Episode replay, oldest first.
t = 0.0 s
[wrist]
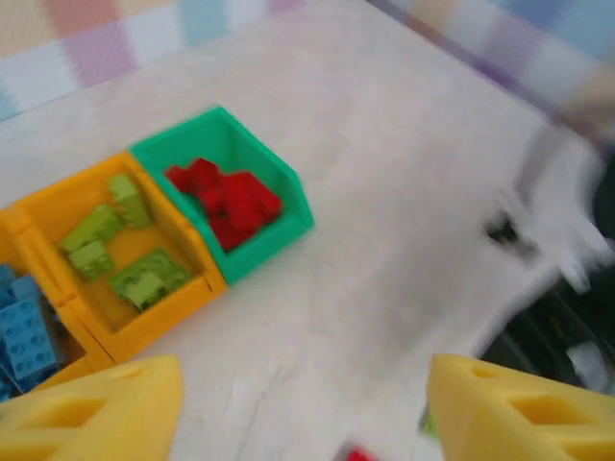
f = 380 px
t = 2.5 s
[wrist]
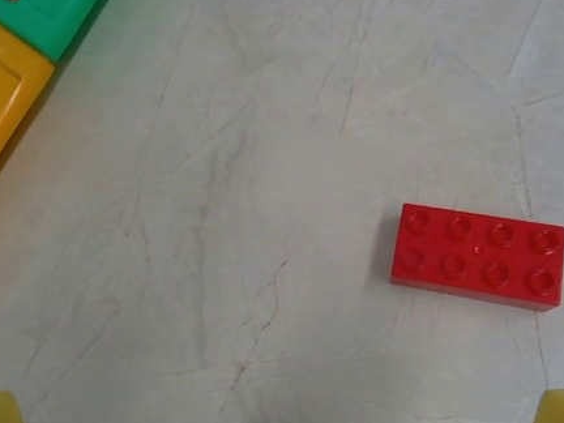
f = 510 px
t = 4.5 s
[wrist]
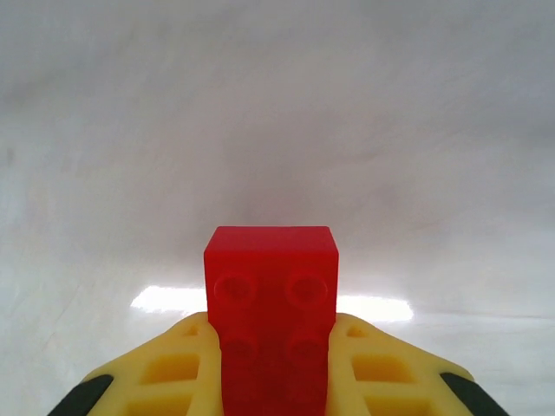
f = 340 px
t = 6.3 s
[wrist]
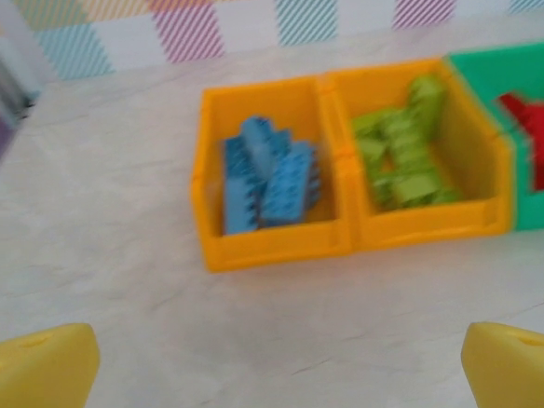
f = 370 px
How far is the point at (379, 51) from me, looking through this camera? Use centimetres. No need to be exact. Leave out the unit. 52
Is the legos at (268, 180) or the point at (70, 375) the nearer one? point at (70, 375)
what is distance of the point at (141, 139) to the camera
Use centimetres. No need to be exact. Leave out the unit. 46
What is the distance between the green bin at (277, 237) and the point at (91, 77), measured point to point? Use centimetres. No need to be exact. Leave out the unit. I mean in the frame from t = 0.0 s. 39
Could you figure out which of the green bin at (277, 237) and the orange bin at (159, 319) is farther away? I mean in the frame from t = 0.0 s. green bin
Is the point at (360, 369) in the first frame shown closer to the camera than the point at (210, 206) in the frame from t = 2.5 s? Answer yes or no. No.
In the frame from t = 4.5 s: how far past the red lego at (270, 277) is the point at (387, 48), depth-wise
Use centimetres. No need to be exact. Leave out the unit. 5
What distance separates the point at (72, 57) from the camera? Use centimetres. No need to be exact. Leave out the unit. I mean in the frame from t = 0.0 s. 51
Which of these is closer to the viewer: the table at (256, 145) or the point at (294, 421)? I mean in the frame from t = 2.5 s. point at (294, 421)
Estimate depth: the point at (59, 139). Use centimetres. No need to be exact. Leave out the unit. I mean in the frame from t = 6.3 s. 48
